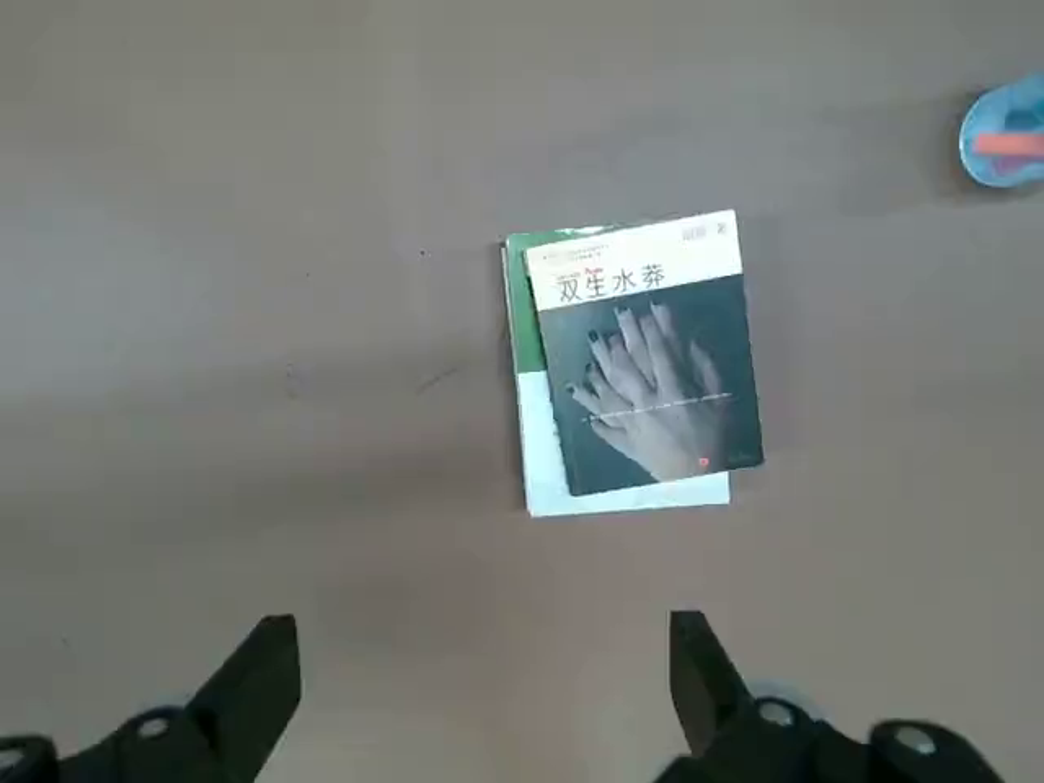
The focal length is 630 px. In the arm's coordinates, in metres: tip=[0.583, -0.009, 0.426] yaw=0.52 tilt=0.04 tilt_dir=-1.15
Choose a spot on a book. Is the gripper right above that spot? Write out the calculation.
Book: pixel (643, 302)
Going straight down, the gripper lands at: (517, 387)
Offset right in the picture ≈ 0.100 m
Offset up in the picture ≈ 0.070 m
Picture right, in the arm's axes = (cos(yaw), sin(yaw)) = (cos(0.52), sin(0.52)) = (0.868, 0.497)
Picture up, in the arm's axes = (-sin(yaw), cos(yaw)) = (-0.497, 0.868)
Move = offset right · picture right + offset up · picture up = 0.100 · (0.868, 0.497) + 0.070 · (-0.497, 0.868) = (0.052, 0.110) m
Target = tip + move = (0.583, -0.009) + (0.052, 0.110) = (0.635, 0.101) m
Distance to move = √(0.052² + 0.110²) = 0.122 m
Lined up (within 0.02 m)? 0.122 ≥ 0.02, so no
